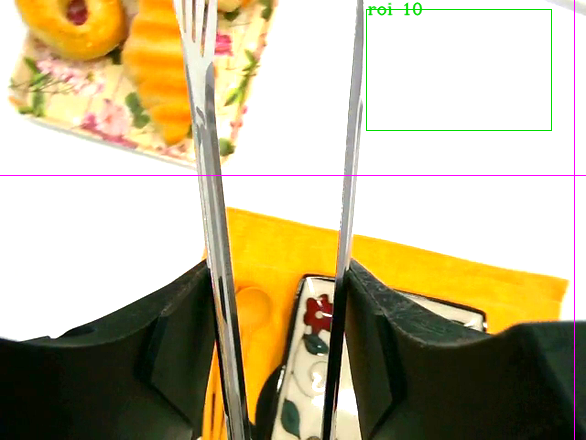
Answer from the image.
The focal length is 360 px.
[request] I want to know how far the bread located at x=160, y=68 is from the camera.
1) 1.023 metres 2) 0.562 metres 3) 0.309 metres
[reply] 3
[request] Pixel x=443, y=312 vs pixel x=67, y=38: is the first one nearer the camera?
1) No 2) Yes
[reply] 1
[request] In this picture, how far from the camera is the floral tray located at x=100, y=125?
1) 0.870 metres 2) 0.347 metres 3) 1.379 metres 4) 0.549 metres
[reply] 2
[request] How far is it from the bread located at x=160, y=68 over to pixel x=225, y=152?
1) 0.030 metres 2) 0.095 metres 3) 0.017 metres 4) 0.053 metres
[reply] 2
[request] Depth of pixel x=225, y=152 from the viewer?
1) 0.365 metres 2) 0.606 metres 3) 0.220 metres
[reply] 1
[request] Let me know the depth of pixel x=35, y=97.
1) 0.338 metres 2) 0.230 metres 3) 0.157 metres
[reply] 1
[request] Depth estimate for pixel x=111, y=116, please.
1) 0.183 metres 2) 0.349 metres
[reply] 2
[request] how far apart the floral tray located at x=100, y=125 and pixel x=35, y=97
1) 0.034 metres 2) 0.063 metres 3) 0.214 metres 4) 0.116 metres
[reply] 2
